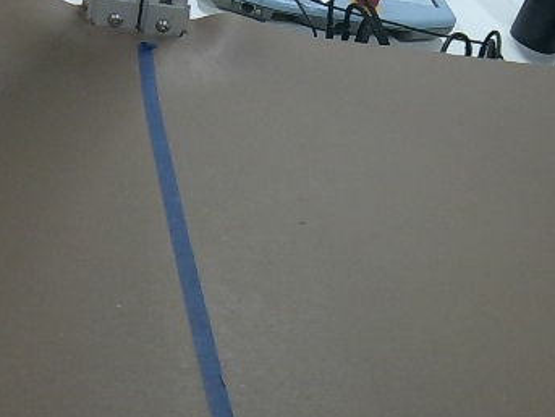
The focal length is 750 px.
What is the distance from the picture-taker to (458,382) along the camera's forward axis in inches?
15.21

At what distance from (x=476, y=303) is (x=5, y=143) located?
0.926 feet

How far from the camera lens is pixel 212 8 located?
2.680 feet

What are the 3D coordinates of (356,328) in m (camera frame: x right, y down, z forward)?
(0.042, 0.064, 0.396)

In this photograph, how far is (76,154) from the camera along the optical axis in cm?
44.0

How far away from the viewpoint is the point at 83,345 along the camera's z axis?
35.0 centimetres

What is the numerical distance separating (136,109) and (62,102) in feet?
0.14

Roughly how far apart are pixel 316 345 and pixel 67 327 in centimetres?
12.0

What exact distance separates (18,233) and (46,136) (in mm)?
79

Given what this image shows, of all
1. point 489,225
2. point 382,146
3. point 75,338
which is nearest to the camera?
point 75,338

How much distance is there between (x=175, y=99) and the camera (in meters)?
0.50

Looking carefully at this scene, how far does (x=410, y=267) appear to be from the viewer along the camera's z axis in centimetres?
44.1

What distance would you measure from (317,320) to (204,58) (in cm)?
23.5

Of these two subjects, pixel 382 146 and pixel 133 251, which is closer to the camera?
pixel 133 251

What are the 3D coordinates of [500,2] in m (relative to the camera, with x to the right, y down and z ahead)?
(0.318, -0.295, 1.046)

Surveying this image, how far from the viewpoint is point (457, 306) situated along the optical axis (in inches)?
16.81

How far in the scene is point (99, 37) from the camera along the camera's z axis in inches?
20.75

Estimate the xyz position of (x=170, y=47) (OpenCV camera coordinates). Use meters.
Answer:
(-0.075, -0.114, 0.541)

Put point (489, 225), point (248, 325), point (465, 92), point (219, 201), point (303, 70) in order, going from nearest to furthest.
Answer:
point (248, 325)
point (219, 201)
point (489, 225)
point (303, 70)
point (465, 92)

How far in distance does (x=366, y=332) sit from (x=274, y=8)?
0.50m

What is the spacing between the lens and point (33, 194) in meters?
0.41

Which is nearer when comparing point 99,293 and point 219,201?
point 99,293

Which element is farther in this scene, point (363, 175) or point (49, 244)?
point (363, 175)
